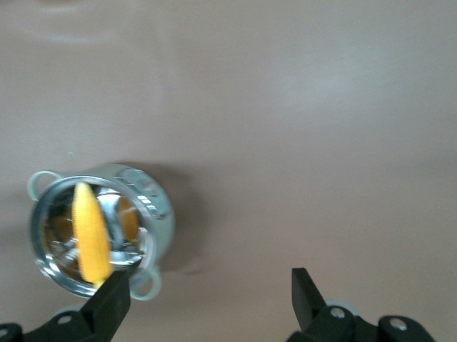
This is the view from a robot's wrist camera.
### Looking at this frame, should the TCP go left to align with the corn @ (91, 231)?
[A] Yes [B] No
A

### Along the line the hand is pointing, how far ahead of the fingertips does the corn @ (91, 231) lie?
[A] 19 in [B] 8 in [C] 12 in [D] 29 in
C

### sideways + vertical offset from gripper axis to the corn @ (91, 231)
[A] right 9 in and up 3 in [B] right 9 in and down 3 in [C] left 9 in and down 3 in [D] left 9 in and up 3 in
C

